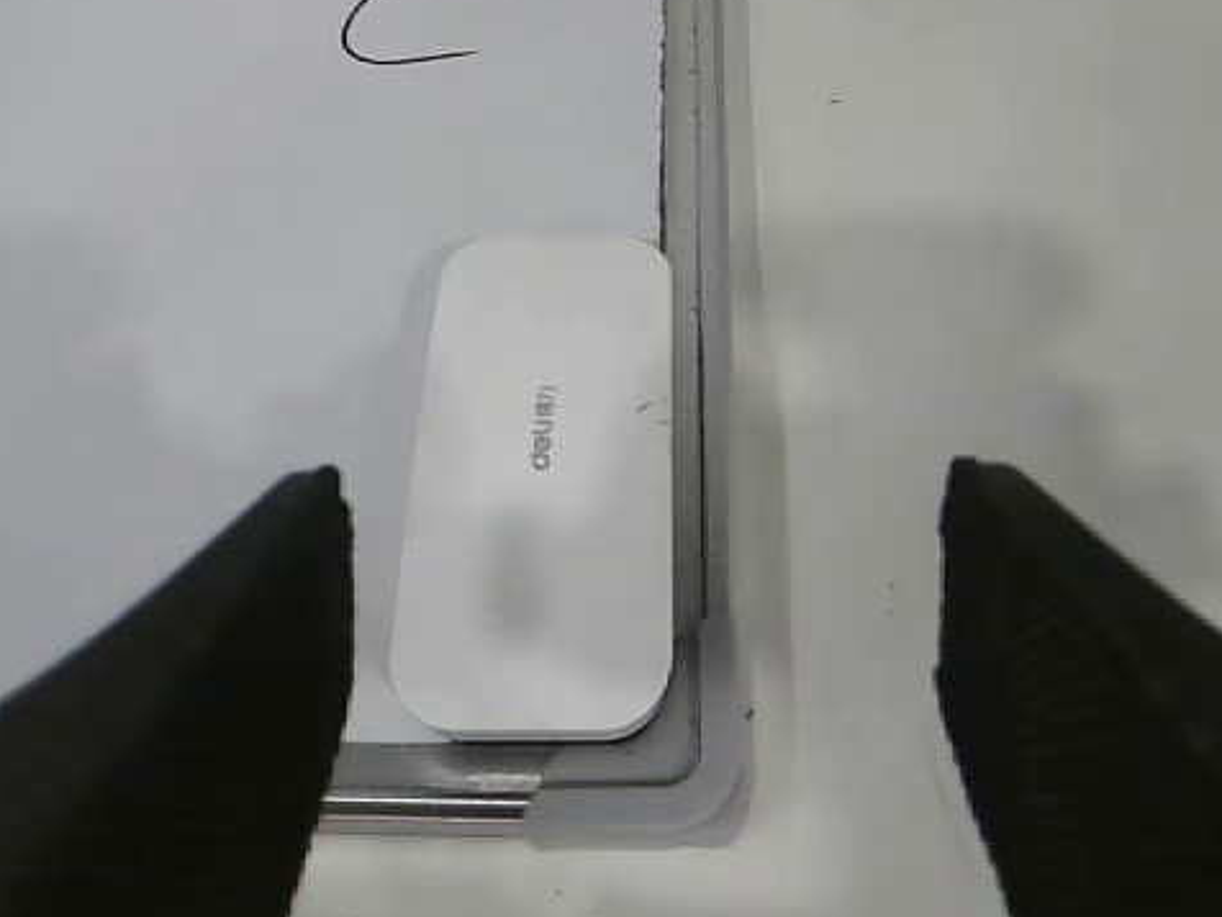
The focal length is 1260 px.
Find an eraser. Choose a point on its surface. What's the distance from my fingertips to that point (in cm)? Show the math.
Where the fingertips would meet: at (640, 548), depth ≈ 12.1 cm
Eraser: at (537, 481), depth ≈ 29.0 cm
Forward = object depth − fingertip depth = 29.0 − 12.1 = 16.9 cm
Right of the fingertips ≈ -2.5 cm
Down from the fingertips ≈ 2.0 cm
Total distance = √(forward² + right² + down²) = √(16.9² + (-2.5)² + 2.0²) = 17.2 cm
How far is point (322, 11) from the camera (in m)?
0.433
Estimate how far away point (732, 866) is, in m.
0.282
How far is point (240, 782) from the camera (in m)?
0.090
